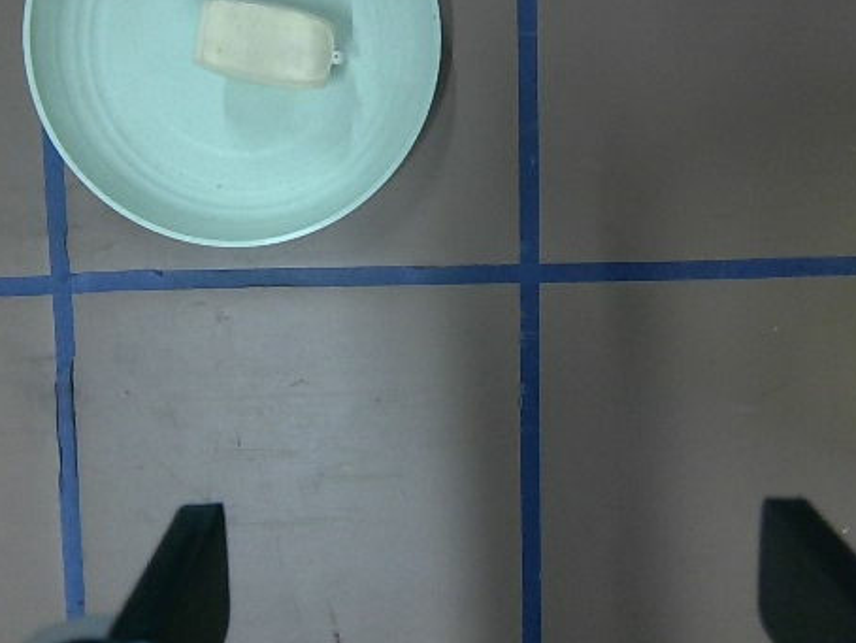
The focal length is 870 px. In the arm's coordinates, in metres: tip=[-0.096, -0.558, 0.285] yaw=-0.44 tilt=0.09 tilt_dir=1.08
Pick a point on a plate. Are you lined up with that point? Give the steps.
Plate: pixel (212, 159)
Where the gripper would land: (446, 308)
Gap right in the image ≈ -0.117 m
Gap up in the image ≈ 0.080 m
Image right, in the arm's axes = (cos(yaw), sin(yaw)) = (cos(-0.44), sin(-0.44)) = (0.905, -0.426)
Image up, in the arm's axes = (-sin(yaw), cos(yaw)) = (0.426, 0.905)
Move = gap right × image right + gap up × image up = -0.117 × (0.905, -0.426) + 0.080 × (0.426, 0.905) = (-0.072, 0.122) m
New position = tip + move = (-0.096, -0.558) + (-0.072, 0.122) = (-0.168, -0.436) m
Length of the move = √((-0.072)² + 0.122²) = 0.142 m
Lined up (within 0.02 m)? 0.142 ≥ 0.02, so no
